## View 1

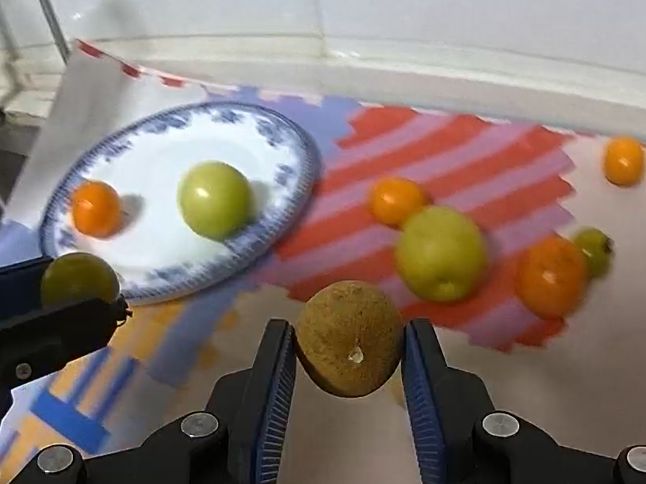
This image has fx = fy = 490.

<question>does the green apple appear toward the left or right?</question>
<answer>right</answer>
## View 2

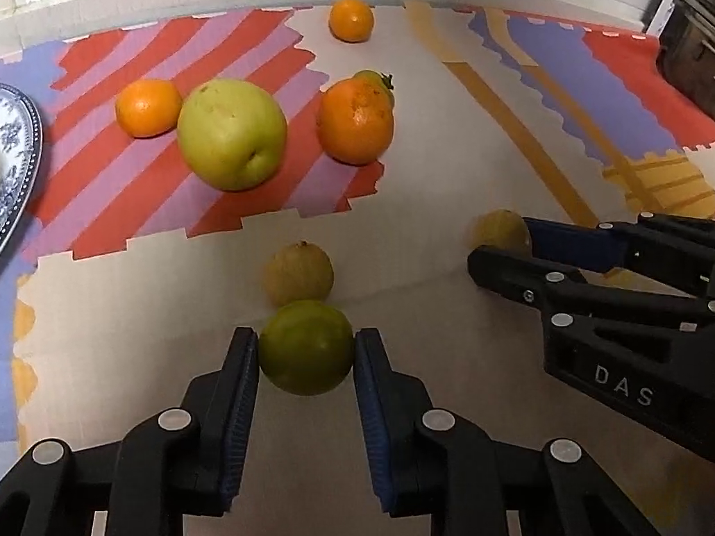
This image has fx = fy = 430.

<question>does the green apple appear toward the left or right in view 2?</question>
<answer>left</answer>
